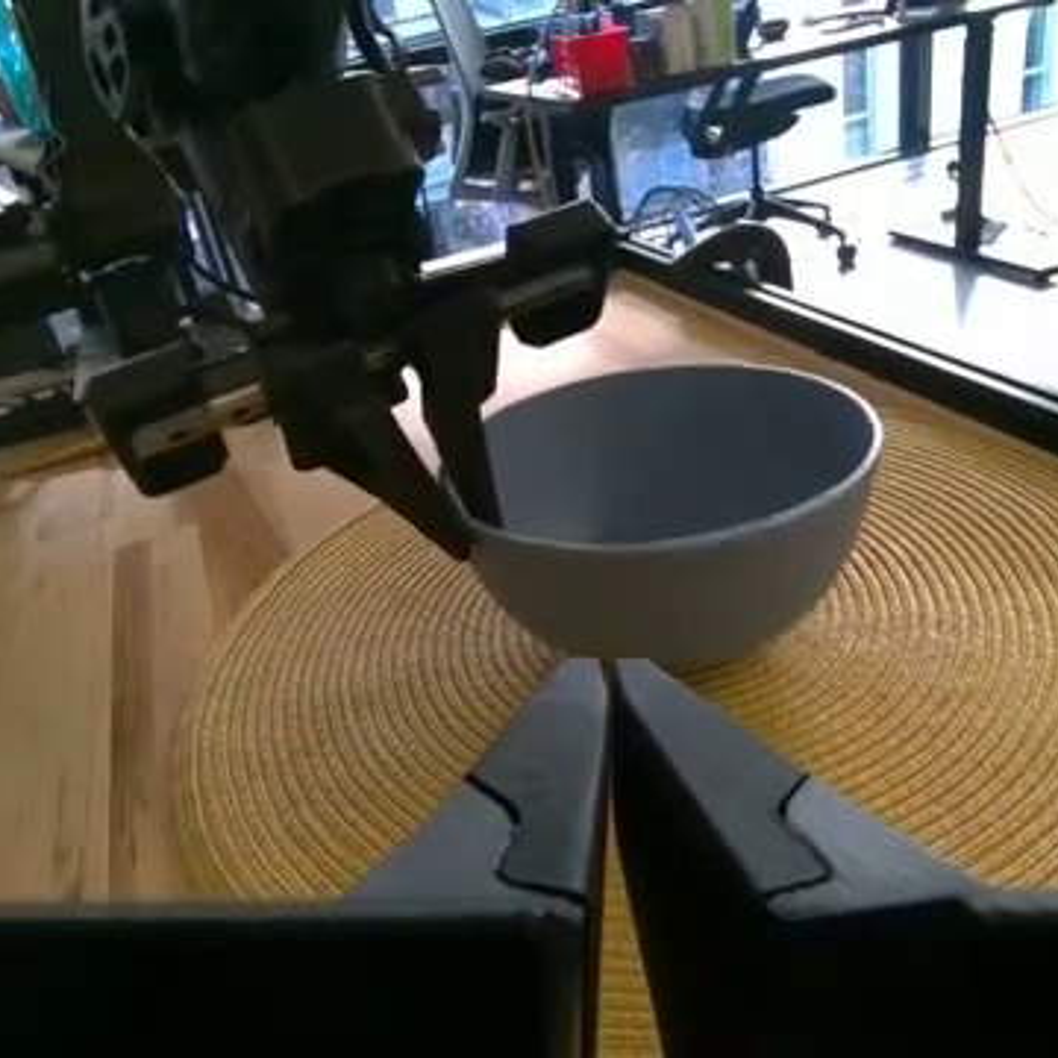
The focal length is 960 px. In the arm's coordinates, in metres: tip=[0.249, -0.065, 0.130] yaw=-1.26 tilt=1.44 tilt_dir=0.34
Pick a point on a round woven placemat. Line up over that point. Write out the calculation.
Round woven placemat: pixel (1015, 686)
Going straight down, the gripper lands: below the picture
Error right in the picture ≈ 0.118 m
Error up in the picture ≈ 0.153 m
Picture right, in the arm's axes = (cos(yaw), sin(yaw)) = (cos(-1.26), sin(-1.26)) = (0.306, -0.952)
Picture up, in the arm's axes = (-sin(yaw), cos(yaw)) = (0.952, 0.306)
Move = error right · picture right + error up · picture up = 0.118 · (0.306, -0.952) + 0.153 · (0.952, 0.306) = (0.182, -0.066) m
Target = tip + move = (0.249, -0.065) + (0.182, -0.066) = (0.431, -0.131) m
Distance to move = √(0.182² + (-0.066)²) = 0.194 m
Lined up already (within 0.02 m)? 0.194 ≥ 0.02, so no
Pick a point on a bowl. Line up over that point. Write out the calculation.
Bowl: pixel (680, 471)
Going straight down, the gripper lands: below the picture
Error right in the picture ≈ 0.034 m
Error up in the picture ≈ 0.273 m
Picture right, in the arm's axes = (cos(yaw), sin(yaw)) = (cos(-1.26), sin(-1.26)) = (0.306, -0.952)
Picture up, in the arm's axes = (-sin(yaw), cos(yaw)) = (0.952, 0.306)
Move = error right · picture right + error up · picture up = 0.034 · (0.306, -0.952) + 0.273 · (0.952, 0.306) = (0.270, 0.051) m
Target = tip + move = (0.249, -0.065) + (0.270, 0.051) = (0.519, -0.014) m
Distance to move = √(0.270² + 0.051²) = 0.275 m
Lined up already (within 0.02 m)? 0.275 ≥ 0.02, so no
